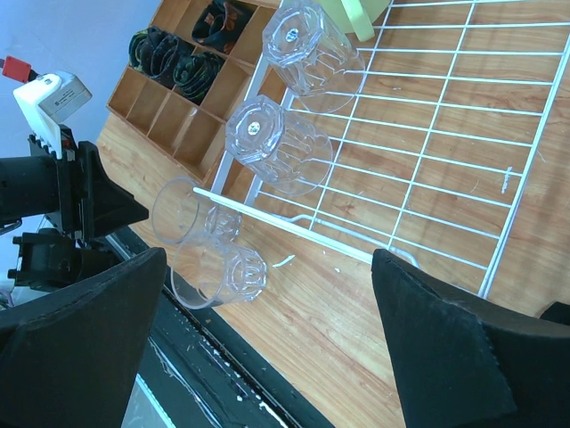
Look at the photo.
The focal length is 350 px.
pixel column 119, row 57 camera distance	76 centimetres
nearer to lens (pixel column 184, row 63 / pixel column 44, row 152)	pixel column 44, row 152
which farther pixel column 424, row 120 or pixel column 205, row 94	pixel column 205, row 94
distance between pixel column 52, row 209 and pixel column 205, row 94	28 centimetres
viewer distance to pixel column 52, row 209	33 centimetres
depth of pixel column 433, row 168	36 centimetres
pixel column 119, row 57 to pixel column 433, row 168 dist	72 centimetres
